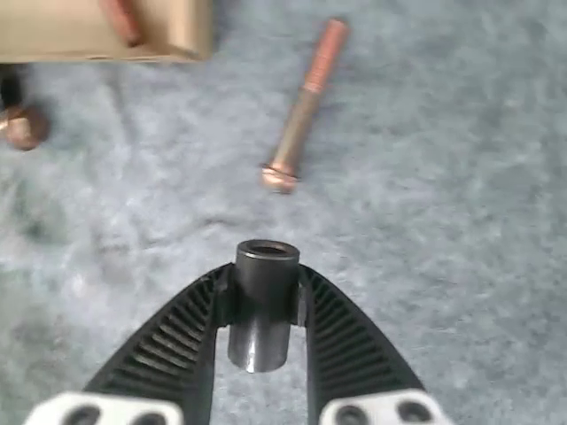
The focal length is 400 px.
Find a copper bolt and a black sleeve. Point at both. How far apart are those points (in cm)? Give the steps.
Copper bolt: at (306, 106), depth ~ 17.8 cm
Black sleeve: at (263, 310), depth ~ 11.5 cm
Offset in the image plane ~ 7.7 cm
Depth offset = 17.8 - 11.5 = 6.3 cm
Total distance = sqrt(offset in the image plane**2 + depth offset**2) = sqrt(7.7**2 + 6.3**2) = 9.9 cm
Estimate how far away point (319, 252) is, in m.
0.192
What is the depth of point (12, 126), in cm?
19.4
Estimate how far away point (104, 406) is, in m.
0.074
